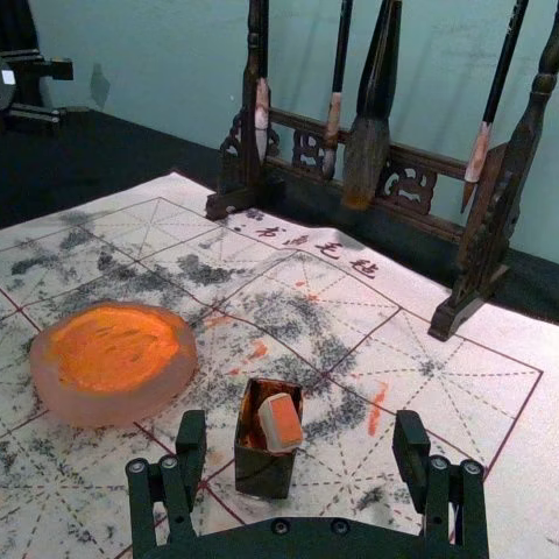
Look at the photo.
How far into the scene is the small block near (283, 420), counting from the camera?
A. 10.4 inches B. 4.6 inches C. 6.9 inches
C
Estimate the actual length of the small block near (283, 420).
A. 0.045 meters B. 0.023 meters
B
